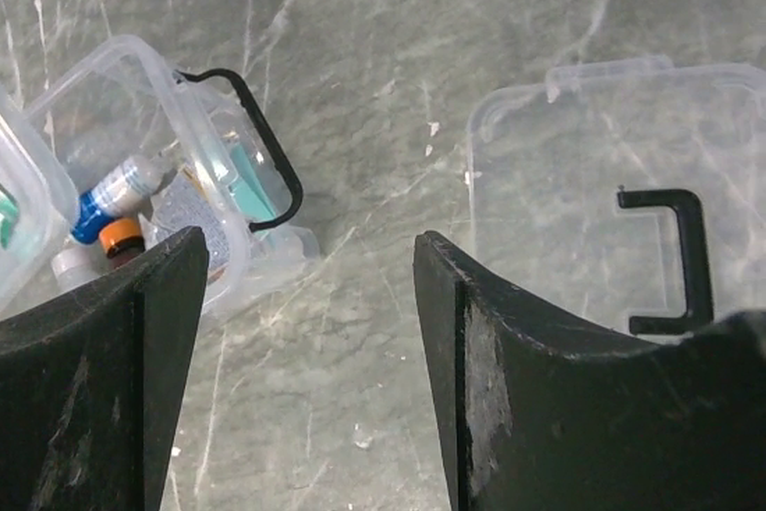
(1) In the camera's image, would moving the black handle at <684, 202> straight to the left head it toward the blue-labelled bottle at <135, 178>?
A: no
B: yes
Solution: B: yes
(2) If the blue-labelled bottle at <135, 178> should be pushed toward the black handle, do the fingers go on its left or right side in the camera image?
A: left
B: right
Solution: A: left
